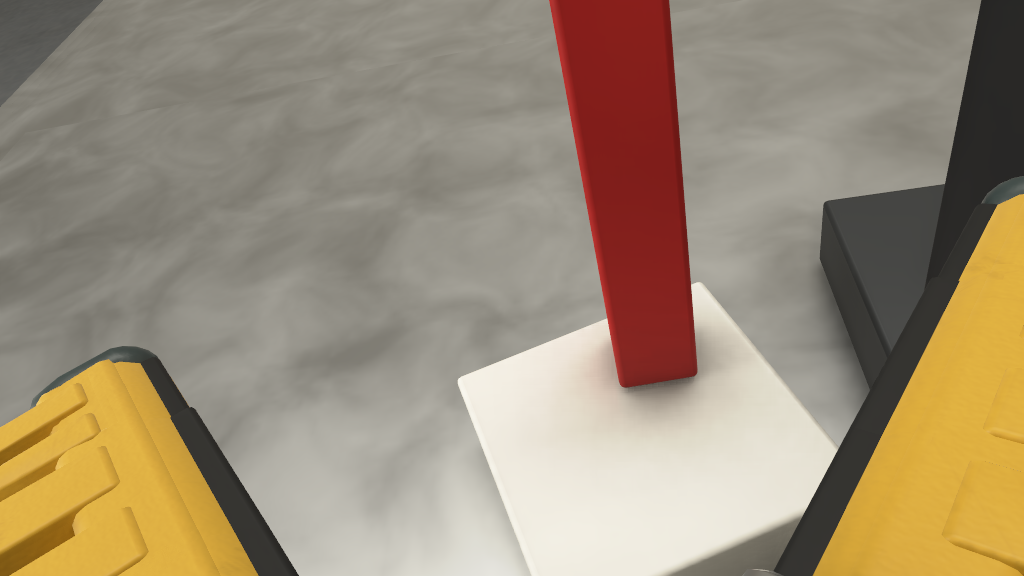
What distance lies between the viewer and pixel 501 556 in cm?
24.9

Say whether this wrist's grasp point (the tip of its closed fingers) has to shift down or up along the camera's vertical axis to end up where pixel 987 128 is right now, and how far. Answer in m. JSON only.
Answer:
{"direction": "up", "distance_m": 0.045}

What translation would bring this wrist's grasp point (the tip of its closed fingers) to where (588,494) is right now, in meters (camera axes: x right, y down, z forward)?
(0.015, 0.048, 0.101)

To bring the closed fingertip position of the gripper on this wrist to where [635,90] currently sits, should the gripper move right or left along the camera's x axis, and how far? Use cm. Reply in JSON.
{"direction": "right", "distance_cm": 2.0}

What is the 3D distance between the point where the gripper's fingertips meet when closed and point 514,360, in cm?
14.4

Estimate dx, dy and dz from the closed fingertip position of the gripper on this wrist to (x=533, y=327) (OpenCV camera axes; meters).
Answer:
(0.002, 0.006, 0.201)

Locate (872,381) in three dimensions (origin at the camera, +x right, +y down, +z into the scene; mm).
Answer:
(118, 31, 258)

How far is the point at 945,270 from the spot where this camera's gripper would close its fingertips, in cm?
5.2

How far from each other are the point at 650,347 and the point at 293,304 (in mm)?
193

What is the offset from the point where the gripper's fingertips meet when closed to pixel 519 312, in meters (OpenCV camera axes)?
(-0.003, 0.001, 0.209)

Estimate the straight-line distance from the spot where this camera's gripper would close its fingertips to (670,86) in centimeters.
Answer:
8.2

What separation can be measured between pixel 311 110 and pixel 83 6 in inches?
148.52

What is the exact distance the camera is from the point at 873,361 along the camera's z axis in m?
0.254

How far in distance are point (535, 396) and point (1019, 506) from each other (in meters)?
0.190

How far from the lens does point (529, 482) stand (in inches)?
8.87

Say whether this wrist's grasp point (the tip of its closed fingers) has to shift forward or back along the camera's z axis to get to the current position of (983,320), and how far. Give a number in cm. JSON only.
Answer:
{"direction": "back", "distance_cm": 3.9}

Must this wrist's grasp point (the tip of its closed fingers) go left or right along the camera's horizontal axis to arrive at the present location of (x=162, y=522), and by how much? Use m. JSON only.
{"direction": "left", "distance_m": 0.043}

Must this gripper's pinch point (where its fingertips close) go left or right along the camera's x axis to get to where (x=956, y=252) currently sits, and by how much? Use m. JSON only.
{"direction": "right", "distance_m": 0.045}

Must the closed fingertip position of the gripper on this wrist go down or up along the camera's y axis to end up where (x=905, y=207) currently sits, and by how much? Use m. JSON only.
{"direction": "up", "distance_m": 0.038}

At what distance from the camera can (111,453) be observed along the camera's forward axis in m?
0.094
